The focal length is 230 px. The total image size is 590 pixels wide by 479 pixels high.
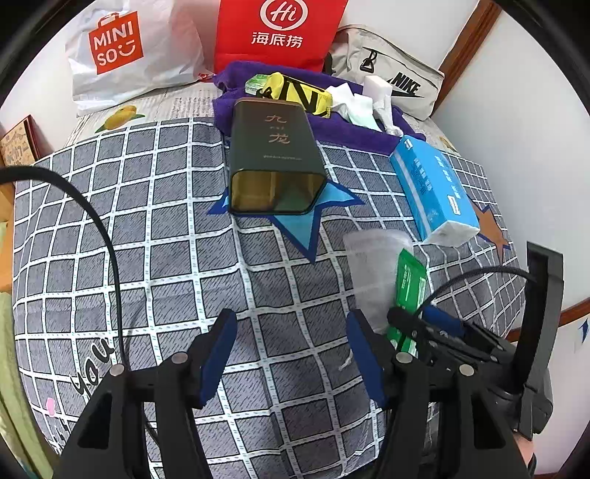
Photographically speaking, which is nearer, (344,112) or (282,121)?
(282,121)

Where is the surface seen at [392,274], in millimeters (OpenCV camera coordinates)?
(104, 19, 218)

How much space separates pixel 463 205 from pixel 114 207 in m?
0.408

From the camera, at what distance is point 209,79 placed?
0.311m

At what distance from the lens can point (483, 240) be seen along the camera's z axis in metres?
0.301

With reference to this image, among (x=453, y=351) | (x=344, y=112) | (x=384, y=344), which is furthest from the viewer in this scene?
(x=344, y=112)

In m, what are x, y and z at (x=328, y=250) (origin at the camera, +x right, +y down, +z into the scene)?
(0.035, -0.005, 0.213)

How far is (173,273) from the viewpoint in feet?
0.555

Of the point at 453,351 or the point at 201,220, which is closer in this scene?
the point at 453,351

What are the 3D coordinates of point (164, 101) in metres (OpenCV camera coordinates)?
(-0.208, -0.254, 0.263)

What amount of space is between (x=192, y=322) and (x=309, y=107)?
1.045ft

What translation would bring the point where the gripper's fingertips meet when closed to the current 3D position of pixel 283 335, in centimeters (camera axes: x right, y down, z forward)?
(-0.6, 2.7, 3.7)

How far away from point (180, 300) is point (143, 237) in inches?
2.86

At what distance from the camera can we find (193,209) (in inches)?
7.85

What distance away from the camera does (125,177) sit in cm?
19.1

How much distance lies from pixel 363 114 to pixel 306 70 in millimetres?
163

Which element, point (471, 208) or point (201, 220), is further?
point (471, 208)

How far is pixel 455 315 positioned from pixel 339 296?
0.175 metres

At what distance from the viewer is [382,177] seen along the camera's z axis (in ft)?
0.957

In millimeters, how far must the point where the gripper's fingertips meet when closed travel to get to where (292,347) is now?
51

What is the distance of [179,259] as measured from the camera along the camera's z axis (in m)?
0.176

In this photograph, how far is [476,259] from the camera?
0.874 ft

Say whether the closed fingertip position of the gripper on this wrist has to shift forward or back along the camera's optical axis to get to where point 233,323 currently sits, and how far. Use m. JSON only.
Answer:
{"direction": "back", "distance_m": 0.018}

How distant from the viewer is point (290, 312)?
0.599ft

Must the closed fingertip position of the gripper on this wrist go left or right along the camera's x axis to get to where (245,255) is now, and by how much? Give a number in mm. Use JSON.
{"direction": "left", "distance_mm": 39}

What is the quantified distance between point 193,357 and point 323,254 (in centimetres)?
15.7

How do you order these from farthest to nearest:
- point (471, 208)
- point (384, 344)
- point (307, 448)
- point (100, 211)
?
point (471, 208) > point (100, 211) > point (307, 448) > point (384, 344)
